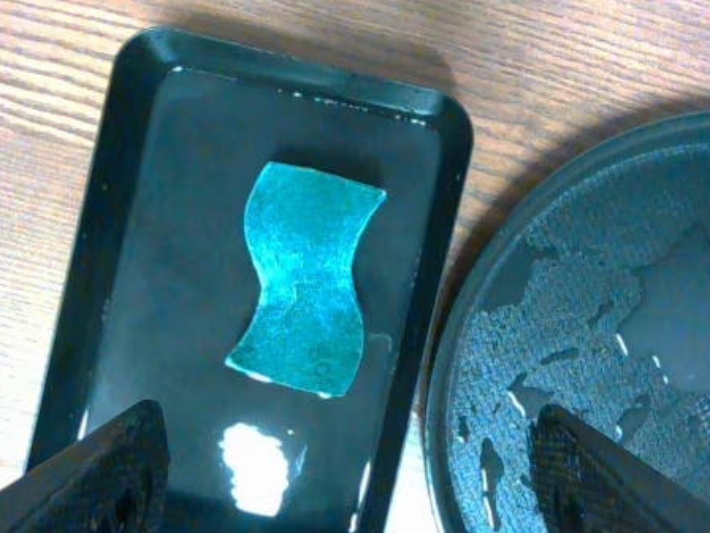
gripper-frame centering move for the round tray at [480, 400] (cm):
7.9 right, then 14.4 down
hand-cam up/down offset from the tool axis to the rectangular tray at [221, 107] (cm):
1.4 up
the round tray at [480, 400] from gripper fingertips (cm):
23.2
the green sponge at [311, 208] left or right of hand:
left
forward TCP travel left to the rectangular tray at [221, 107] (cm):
23.4
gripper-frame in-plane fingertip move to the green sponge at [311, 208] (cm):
1.9 left, then 2.9 down
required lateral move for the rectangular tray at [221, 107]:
left
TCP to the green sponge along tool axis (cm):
18.3
